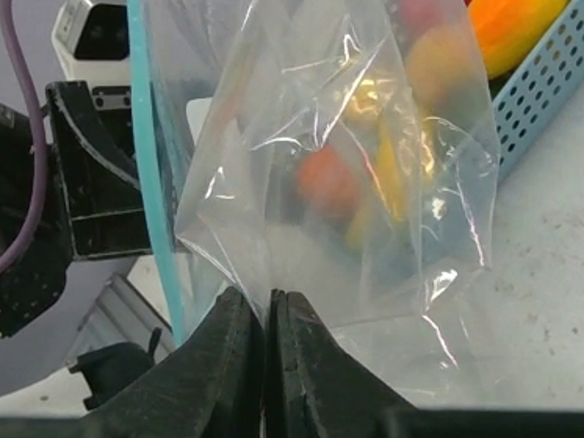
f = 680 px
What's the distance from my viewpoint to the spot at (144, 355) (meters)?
0.620 m.
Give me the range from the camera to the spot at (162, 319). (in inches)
31.8 in.
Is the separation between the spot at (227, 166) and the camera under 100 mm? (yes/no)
No.
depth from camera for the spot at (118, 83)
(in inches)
16.8 in.
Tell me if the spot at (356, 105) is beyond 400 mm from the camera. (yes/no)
No.
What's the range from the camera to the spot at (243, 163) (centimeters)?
17.9 cm.
